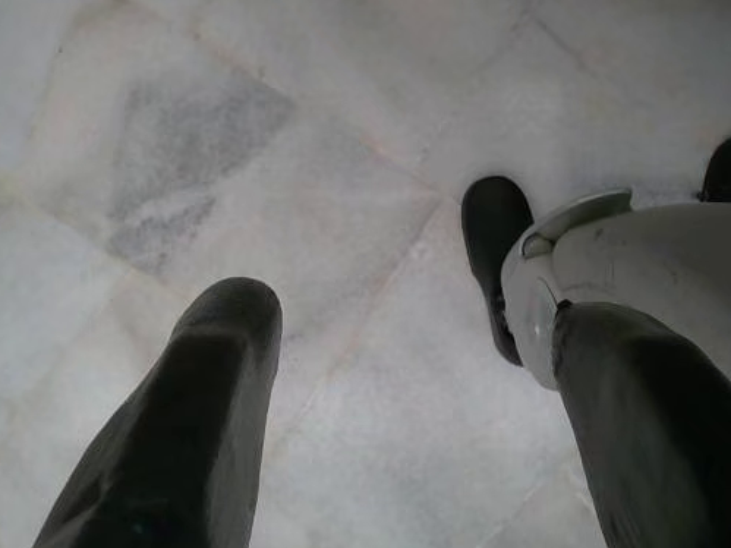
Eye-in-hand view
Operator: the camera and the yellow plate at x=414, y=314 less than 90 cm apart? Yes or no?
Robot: The camera can't see the yellow plate from here.
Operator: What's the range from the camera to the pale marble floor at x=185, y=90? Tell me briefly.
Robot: Estimated at 62.7 cm.
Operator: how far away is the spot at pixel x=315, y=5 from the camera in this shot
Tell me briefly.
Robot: I'd say 59.7 cm.
